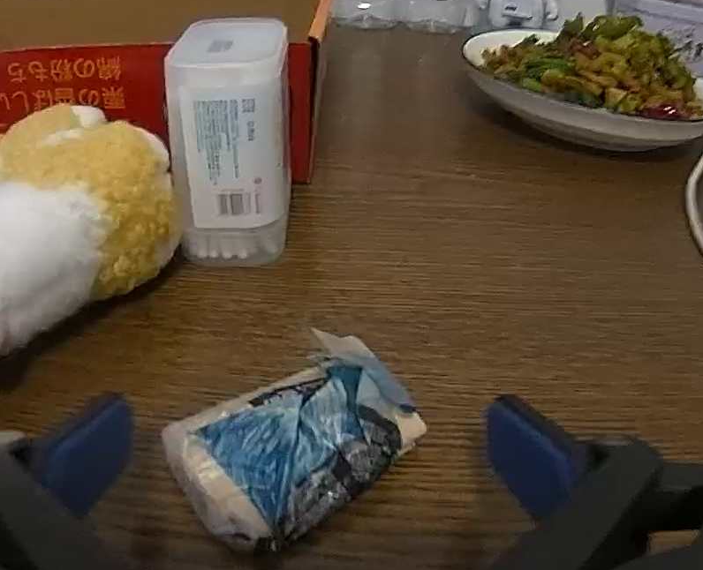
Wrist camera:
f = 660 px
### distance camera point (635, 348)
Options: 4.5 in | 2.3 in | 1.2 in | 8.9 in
8.9 in

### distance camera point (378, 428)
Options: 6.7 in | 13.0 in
6.7 in

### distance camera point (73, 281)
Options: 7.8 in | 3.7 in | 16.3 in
7.8 in

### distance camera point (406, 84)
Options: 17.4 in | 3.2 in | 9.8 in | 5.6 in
17.4 in

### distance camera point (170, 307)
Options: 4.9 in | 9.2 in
9.2 in

